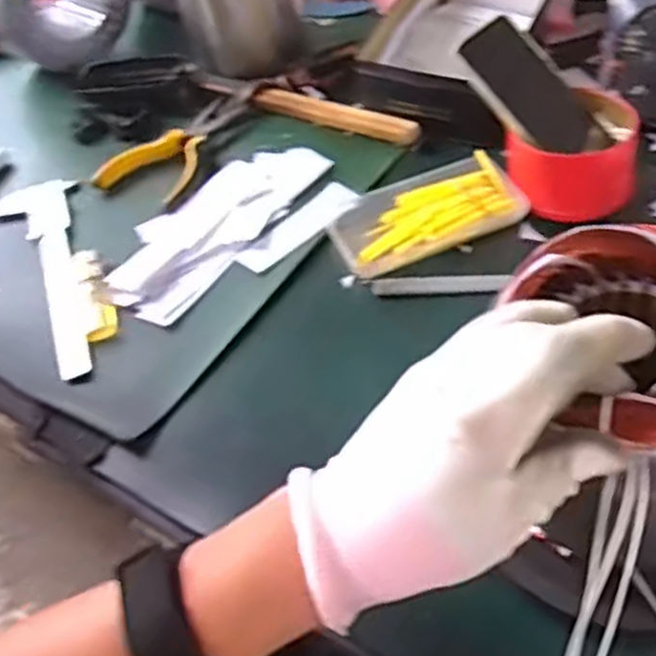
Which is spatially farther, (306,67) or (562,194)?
(306,67)

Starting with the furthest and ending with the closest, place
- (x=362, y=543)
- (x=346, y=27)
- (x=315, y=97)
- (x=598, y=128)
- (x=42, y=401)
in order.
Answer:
1. (x=346, y=27)
2. (x=315, y=97)
3. (x=598, y=128)
4. (x=42, y=401)
5. (x=362, y=543)

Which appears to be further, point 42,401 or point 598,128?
point 598,128

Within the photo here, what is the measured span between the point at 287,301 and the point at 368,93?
0.256 metres

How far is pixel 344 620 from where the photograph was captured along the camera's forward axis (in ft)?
1.058

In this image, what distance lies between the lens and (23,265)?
2.130 ft

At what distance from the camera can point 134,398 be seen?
543 millimetres

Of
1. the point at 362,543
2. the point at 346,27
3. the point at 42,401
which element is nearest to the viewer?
the point at 362,543

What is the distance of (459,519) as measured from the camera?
0.965ft

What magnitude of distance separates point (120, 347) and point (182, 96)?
31.4 centimetres

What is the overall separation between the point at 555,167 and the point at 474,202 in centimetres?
7.1

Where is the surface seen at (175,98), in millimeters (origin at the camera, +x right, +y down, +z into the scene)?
(-153, -231, 766)

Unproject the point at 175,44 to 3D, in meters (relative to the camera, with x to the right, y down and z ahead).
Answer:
(-0.204, -0.379, 1.007)

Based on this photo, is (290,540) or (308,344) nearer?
(290,540)

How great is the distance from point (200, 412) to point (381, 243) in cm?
18.3

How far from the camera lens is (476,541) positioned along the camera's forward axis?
300mm

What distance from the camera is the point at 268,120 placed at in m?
0.723

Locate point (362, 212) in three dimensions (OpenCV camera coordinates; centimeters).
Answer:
(2.8, -9.5, 61.9)

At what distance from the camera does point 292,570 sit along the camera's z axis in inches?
12.41

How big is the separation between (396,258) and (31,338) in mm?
276

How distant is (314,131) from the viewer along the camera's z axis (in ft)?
2.317

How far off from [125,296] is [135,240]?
0.060 m

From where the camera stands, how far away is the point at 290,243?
617 mm
